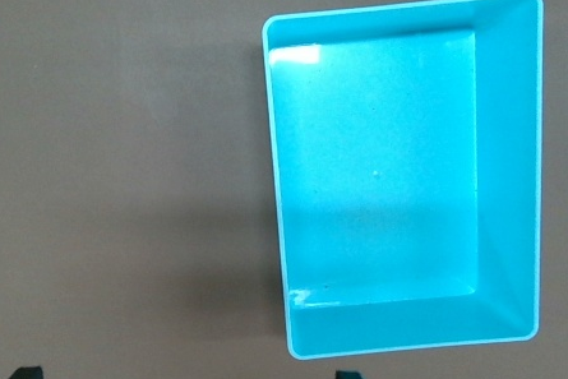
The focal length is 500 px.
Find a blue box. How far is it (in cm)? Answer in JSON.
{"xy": [406, 105], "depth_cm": 53.6}
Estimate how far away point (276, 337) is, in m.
0.581
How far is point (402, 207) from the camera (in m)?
0.553
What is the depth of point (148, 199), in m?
0.559
